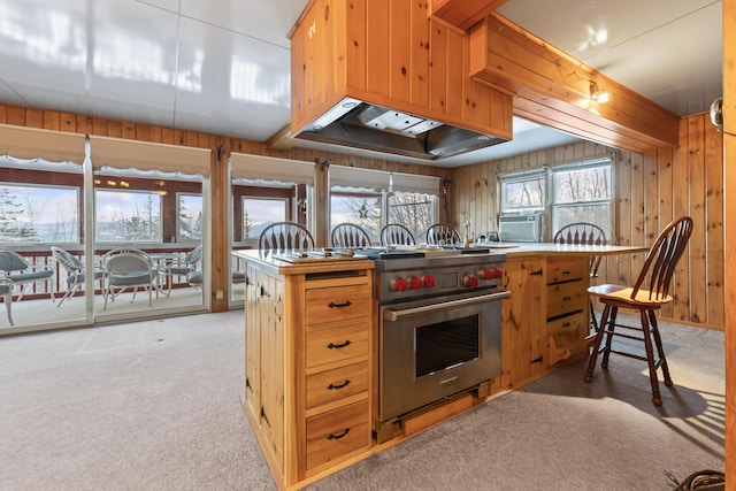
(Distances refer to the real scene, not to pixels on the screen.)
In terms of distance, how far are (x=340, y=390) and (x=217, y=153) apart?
3922mm

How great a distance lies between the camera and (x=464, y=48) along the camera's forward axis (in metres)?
1.92

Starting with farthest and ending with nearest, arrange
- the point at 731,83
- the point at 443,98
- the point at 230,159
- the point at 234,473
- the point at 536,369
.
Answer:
the point at 230,159
the point at 536,369
the point at 443,98
the point at 234,473
the point at 731,83

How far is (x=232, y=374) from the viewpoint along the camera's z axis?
233cm

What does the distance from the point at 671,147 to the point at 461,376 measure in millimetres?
3999

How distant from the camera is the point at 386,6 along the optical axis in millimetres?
1612

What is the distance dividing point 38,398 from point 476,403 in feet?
8.97

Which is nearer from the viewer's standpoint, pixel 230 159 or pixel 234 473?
pixel 234 473

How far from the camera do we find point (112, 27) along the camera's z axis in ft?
6.82

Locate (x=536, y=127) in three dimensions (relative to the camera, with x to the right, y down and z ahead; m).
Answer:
(2.02, -1.42, 3.77)

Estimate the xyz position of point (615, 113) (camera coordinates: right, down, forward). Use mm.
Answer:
(2187, -1167, 2770)

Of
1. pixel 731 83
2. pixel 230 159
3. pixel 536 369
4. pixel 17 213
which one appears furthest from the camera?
pixel 17 213

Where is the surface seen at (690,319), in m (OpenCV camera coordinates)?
(3.70, 0.84, 3.60)

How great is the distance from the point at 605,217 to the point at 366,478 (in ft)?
14.9

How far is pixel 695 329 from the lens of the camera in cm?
344

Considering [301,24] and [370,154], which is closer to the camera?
[301,24]

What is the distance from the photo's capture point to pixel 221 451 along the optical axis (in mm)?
1498

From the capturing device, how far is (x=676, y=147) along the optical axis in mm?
3633

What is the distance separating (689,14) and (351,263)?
101 inches

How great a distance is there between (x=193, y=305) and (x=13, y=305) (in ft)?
9.24

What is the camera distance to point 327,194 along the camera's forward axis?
489cm

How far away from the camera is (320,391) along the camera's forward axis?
4.25ft

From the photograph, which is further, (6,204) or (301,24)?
(6,204)
